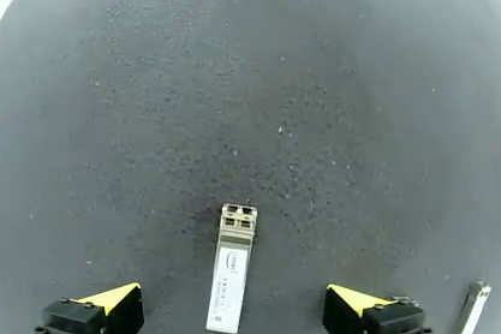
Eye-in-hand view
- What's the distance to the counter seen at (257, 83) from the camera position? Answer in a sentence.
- In camera coordinates, the counter has a depth of 111 mm.
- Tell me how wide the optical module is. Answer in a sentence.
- Width-wise, the optical module comes in at 14 mm.
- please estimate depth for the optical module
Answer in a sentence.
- The depth of the optical module is 103 mm.
